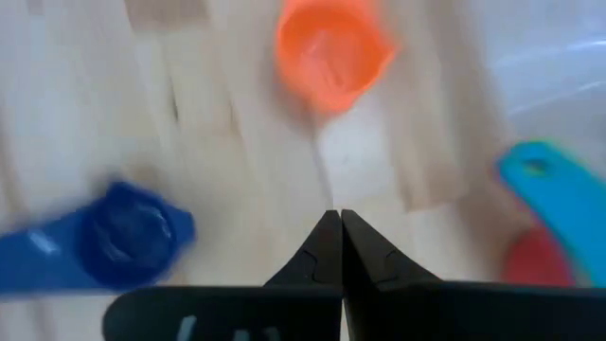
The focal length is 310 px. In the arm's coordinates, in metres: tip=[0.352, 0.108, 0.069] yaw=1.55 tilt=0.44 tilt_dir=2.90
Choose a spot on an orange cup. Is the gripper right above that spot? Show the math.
Orange cup: pixel (335, 48)
Going straight down, the gripper lands at: (311, 211)
Error right in the picture ~ 0.014 m
Error up in the picture ~ 0.096 m
Picture right, in the arm's axes = (cos(yaw), sin(yaw)) = (cos(1.55), sin(1.55)) = (0.021, 1.000)
Picture up, in the arm's axes = (-sin(yaw), cos(yaw)) = (-1.000, 0.021)
Move = error right * picture right + error up * picture up = 0.014 * (0.021, 1.000) + 0.096 * (-1.000, 0.021) = (-0.096, 0.016) m
Target = tip + move = (0.352, 0.108) + (-0.096, 0.016) = (0.256, 0.124) m
Length of the move = sqrt((-0.096)**2 + 0.016**2) = 0.097 m
Lined up (within 0.02 m)? 0.097 >= 0.02, so no
